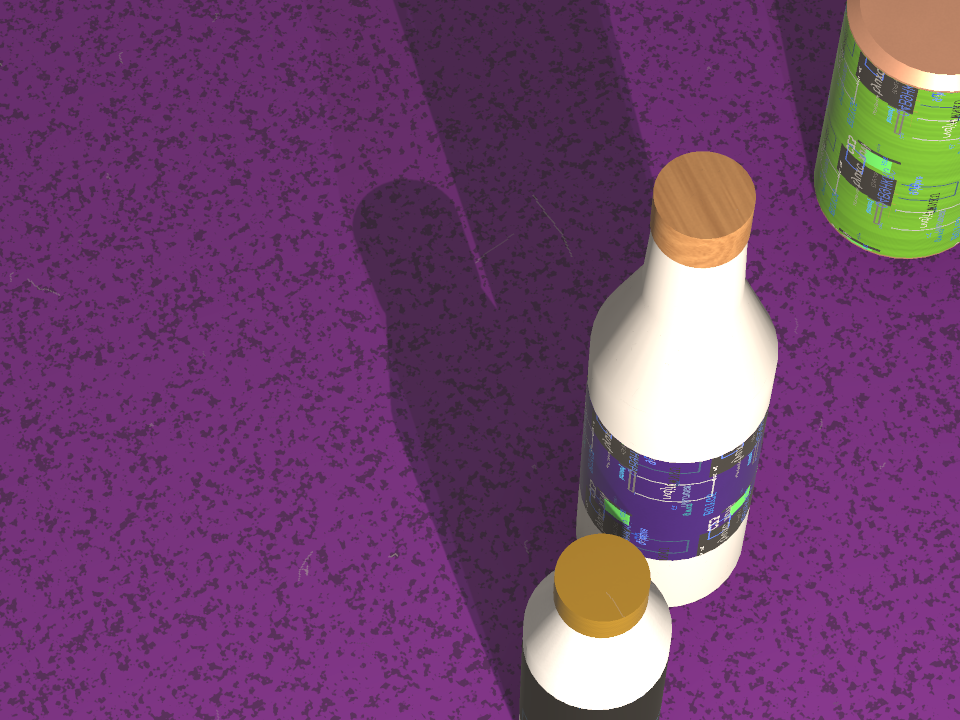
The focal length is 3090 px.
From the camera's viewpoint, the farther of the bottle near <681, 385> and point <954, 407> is point <954, 407>.
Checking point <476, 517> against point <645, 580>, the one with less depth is point <645, 580>.
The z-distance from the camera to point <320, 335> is 1.143 meters.
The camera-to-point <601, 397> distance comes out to 0.985 meters.
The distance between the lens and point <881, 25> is 1.063 meters.
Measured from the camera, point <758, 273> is 1.157 meters away.
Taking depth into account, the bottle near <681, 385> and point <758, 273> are 0.207 meters apart.
